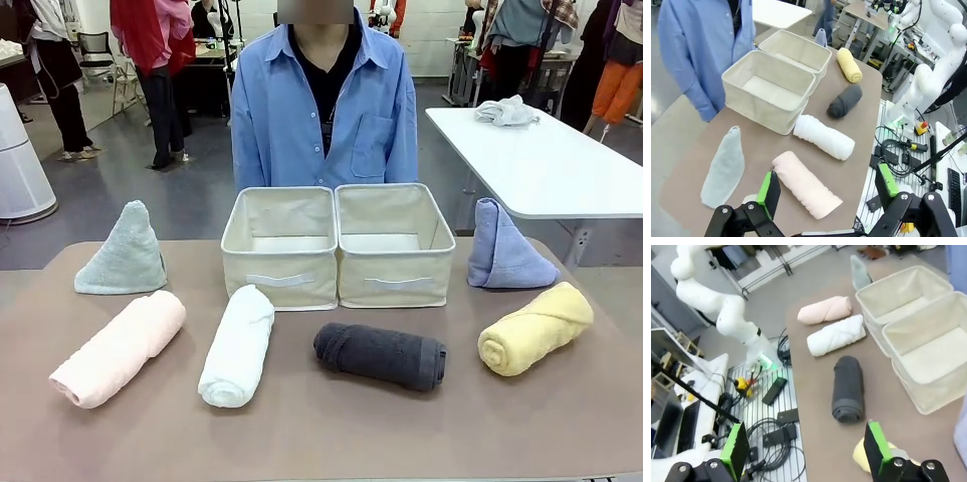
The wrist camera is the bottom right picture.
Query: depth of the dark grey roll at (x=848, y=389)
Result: 56.2 centimeters.
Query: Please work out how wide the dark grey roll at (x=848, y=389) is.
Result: 8.6 centimeters.
